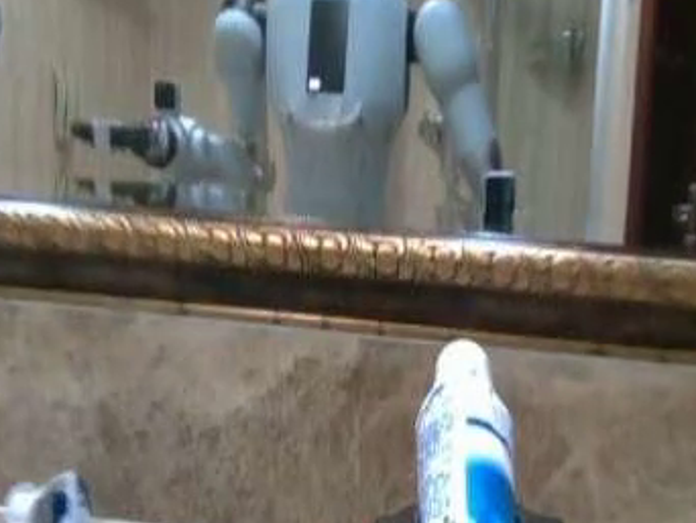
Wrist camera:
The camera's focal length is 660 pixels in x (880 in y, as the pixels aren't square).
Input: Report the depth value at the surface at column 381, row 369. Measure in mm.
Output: 465mm
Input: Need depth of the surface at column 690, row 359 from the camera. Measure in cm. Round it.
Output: 42cm
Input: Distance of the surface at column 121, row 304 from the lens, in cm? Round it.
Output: 51cm
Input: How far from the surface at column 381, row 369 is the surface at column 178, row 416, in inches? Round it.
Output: 6in
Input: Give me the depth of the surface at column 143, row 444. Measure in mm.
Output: 511mm
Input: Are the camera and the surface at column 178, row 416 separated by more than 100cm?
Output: no
